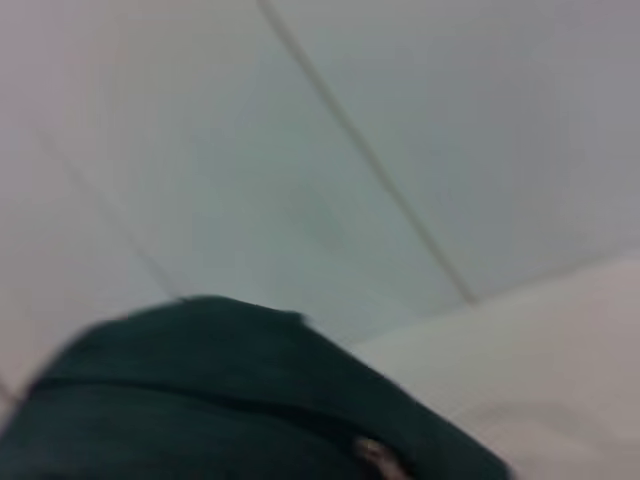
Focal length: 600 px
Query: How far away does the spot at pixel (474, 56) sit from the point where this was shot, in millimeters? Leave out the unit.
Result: 421
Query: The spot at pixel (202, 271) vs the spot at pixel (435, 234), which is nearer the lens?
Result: spot at pixel (435, 234)
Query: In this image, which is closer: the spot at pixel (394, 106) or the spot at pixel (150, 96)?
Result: spot at pixel (394, 106)
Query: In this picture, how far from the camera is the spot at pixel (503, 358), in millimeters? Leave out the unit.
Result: 454
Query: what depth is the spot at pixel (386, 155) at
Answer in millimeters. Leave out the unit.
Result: 496
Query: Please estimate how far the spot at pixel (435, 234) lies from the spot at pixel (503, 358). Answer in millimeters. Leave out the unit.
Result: 119
